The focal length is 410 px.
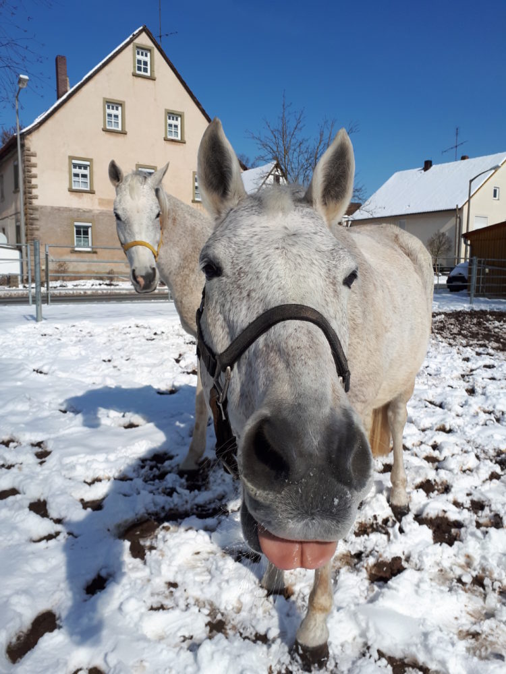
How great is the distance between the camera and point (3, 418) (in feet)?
14.5

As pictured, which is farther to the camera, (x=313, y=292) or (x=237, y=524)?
(x=237, y=524)

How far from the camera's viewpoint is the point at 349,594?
237 centimetres

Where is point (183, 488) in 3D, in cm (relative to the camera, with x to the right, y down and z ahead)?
(-59, 129, 346)

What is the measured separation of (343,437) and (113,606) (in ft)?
6.29

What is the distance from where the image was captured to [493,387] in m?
5.56

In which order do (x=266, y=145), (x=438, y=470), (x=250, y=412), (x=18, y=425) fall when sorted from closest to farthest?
1. (x=250, y=412)
2. (x=438, y=470)
3. (x=18, y=425)
4. (x=266, y=145)

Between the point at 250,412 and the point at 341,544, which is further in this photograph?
the point at 341,544

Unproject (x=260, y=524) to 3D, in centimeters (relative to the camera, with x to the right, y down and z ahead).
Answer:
(2, 60, 130)

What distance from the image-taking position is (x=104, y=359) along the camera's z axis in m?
6.84

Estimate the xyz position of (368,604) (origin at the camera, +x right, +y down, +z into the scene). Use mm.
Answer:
(645, 1504, 2285)

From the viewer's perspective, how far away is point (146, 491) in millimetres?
3350

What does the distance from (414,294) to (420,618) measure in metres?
2.29

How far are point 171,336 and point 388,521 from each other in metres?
6.06

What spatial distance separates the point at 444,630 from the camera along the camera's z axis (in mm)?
2146

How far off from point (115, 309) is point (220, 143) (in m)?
10.8

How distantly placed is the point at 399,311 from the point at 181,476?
7.69 feet

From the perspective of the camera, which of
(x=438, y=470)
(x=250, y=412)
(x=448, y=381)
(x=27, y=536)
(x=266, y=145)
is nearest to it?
(x=250, y=412)

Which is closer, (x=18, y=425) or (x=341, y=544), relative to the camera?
(x=341, y=544)

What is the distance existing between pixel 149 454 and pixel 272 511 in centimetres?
305

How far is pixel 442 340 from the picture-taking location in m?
8.59

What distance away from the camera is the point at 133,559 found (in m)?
2.61

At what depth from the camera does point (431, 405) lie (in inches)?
199
